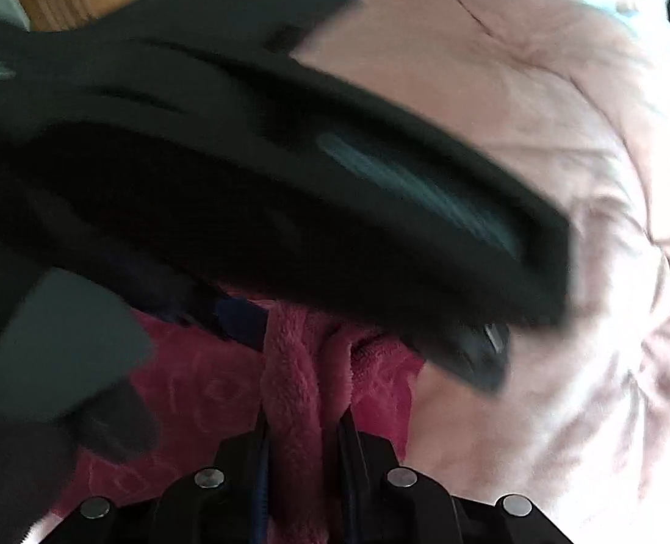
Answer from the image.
the spot at (547,346) distance to camera: 23.3 cm.
farther one between the spot at (578,436) and the spot at (378,395): The spot at (578,436).
sensor-to-spot at (554,450) distance: 19.5 cm.
